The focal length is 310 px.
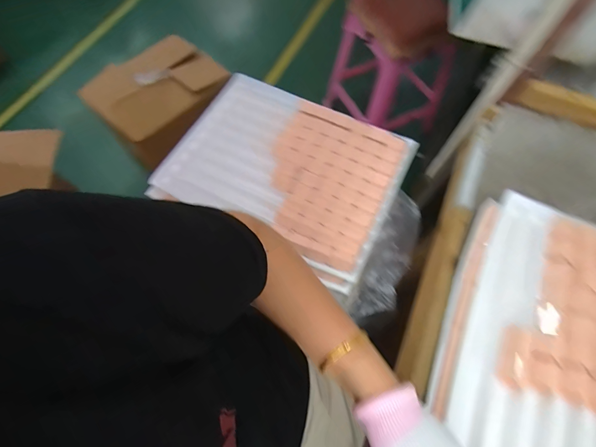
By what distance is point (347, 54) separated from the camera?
50.30 inches

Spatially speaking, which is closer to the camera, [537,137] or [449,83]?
[537,137]

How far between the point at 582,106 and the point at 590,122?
0.034m

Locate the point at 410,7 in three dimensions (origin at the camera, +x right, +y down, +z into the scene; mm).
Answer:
(420, -804, 1147)

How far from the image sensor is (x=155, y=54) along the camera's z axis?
114.5cm

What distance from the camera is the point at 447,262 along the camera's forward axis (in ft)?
1.468

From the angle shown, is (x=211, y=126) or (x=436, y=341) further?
(x=211, y=126)

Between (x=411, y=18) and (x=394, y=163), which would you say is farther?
(x=411, y=18)

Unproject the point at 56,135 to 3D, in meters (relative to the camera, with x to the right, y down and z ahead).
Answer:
(-0.833, -0.305, 1.064)

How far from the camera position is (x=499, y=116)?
561mm

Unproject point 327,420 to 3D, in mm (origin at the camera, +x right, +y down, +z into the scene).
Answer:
(43, 289, 452)

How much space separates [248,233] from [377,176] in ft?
1.082

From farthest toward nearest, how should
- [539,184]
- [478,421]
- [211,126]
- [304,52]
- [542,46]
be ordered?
1. [304,52]
2. [211,126]
3. [539,184]
4. [542,46]
5. [478,421]

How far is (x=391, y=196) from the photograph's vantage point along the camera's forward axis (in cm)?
55.4

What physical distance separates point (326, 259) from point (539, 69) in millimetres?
464

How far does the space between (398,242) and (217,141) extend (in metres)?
0.436

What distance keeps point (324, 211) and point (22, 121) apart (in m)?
1.863

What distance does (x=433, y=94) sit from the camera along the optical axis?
1.191m

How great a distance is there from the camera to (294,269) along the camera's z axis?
352 mm

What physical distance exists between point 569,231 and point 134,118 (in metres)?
1.259

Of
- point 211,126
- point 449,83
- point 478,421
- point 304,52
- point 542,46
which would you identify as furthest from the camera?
point 304,52

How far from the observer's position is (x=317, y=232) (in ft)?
1.679

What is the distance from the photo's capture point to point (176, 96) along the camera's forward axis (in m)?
1.144
